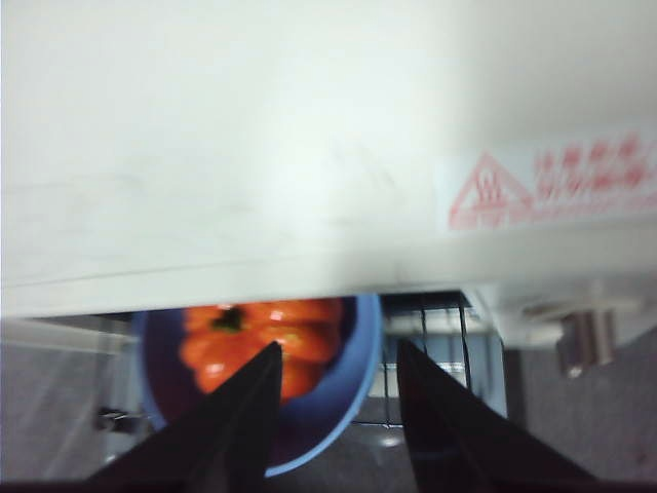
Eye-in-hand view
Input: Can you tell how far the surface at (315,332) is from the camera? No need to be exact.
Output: 8 in
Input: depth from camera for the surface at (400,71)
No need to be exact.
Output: 5 in
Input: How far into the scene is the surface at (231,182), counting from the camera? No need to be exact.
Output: 6 in
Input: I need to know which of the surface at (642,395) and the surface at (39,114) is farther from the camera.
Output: The surface at (642,395)
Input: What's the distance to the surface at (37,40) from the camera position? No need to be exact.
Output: 8 in
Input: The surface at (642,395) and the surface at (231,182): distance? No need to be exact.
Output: 10 in
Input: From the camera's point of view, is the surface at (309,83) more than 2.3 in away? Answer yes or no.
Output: Yes
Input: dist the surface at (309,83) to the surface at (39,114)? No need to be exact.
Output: 5 in
